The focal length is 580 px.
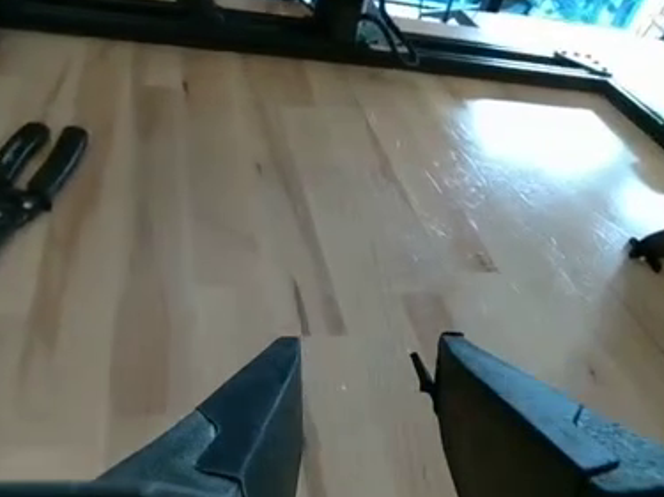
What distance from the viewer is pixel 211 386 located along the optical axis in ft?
0.969

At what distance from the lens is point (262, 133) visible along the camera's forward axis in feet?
1.643

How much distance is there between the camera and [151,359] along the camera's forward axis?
0.982ft

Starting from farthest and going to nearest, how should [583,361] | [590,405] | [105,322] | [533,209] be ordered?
[533,209] → [583,361] → [590,405] → [105,322]

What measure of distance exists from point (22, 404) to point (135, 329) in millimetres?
67

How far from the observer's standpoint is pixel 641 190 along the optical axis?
573 mm

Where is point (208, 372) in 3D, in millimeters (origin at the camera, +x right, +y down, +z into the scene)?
(-66, 66, 301)

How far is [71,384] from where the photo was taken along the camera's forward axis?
0.278 metres

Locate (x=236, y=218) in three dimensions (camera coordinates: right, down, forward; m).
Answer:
(-0.068, -0.021, 0.404)

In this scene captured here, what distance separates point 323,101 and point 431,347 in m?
0.313

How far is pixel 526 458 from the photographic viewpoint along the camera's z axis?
68 mm

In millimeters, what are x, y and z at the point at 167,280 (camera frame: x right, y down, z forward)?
(-100, 19, 345)

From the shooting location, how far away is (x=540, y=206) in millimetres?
507

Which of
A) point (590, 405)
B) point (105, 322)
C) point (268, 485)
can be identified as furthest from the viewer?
point (590, 405)

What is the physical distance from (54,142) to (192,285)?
0.590ft

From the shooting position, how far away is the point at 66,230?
35.8 centimetres

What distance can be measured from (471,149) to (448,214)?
0.412 feet

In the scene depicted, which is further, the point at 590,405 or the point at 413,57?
the point at 413,57

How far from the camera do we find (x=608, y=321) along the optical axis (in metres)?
0.407

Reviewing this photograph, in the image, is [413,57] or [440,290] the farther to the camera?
[413,57]

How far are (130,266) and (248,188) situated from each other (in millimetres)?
120

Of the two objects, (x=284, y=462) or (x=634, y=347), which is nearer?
(x=284, y=462)

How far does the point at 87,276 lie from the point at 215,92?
0.866 feet
